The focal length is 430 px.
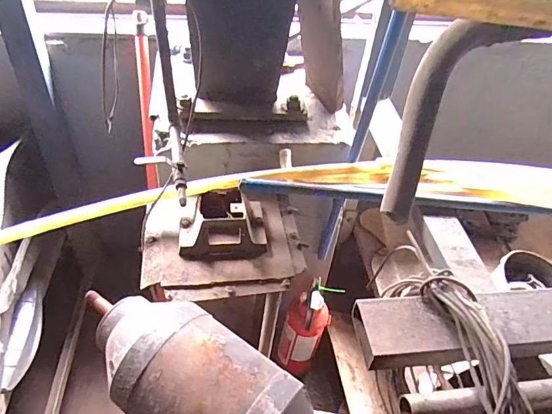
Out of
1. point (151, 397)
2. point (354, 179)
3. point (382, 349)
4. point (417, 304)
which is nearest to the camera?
point (151, 397)

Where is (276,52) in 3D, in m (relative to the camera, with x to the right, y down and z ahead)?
(0.002, -0.341, 0.939)

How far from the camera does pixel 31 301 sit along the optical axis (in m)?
1.310

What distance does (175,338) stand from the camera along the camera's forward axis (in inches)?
16.24

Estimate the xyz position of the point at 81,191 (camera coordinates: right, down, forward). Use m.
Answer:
(-0.703, -0.056, 1.535)

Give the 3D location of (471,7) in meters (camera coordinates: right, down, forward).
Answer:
(0.166, -0.169, 0.361)

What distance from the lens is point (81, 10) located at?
1.324 m

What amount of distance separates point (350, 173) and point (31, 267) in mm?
998

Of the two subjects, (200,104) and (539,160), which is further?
(539,160)

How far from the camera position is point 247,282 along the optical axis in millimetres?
857

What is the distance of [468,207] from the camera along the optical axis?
3.306 ft

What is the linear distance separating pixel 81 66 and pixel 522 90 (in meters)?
1.635

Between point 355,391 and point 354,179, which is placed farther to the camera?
point 355,391

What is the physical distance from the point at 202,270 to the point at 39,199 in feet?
2.916

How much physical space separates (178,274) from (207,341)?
0.443 meters

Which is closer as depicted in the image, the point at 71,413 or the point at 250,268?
the point at 250,268

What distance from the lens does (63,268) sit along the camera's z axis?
1620mm

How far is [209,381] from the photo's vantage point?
0.390 m

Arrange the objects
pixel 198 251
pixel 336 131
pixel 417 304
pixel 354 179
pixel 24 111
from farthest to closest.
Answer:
pixel 24 111
pixel 336 131
pixel 354 179
pixel 198 251
pixel 417 304

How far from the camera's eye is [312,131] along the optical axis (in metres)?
1.064

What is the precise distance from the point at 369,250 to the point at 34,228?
1.116 metres

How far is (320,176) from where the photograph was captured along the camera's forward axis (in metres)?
0.956

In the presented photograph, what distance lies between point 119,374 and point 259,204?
60.9cm
